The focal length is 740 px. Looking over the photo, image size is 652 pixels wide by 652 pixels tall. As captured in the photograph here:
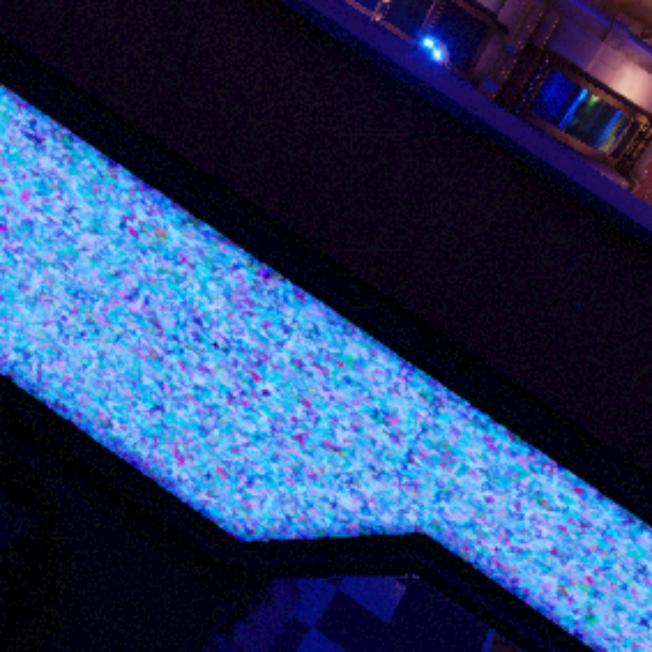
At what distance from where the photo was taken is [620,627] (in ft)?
3.50

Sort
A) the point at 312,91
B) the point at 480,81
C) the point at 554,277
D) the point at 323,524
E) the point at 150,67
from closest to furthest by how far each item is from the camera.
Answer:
1. the point at 554,277
2. the point at 312,91
3. the point at 150,67
4. the point at 323,524
5. the point at 480,81

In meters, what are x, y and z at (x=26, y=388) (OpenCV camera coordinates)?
(-0.54, 0.12, 1.41)

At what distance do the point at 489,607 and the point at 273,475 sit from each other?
422 mm

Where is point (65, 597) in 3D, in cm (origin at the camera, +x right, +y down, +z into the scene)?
(-51, 55, 147)

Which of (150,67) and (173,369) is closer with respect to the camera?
(150,67)

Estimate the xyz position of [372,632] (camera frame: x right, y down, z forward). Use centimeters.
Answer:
(68, 440, 1008)

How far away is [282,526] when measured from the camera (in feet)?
4.18

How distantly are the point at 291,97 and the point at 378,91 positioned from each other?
0.40 feet

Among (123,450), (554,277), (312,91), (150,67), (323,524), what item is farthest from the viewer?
(123,450)

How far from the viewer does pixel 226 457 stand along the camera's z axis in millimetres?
1278

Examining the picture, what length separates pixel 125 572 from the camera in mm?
1386

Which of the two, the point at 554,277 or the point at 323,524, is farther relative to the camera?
the point at 323,524

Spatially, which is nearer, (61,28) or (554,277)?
(554,277)

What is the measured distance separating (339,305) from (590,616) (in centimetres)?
63

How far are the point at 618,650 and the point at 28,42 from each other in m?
1.26

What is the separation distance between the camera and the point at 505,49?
16867 millimetres

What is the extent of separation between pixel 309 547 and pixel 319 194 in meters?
0.59

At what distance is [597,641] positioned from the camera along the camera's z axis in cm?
109

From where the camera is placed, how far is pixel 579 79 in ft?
56.7

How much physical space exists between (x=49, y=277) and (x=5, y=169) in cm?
18

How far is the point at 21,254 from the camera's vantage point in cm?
133

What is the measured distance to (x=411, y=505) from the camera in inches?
45.6
